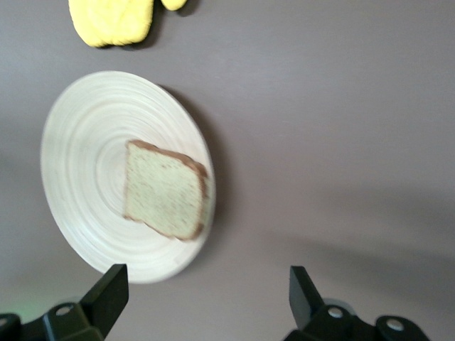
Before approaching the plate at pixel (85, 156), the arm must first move 21.0 cm to the left and 5.2 cm up.
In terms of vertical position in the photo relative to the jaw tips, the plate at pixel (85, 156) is further up.
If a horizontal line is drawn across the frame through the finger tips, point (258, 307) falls below it.
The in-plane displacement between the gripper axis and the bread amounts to 7.0 cm to the left and 1.5 cm up.
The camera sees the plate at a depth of 42.4 cm.
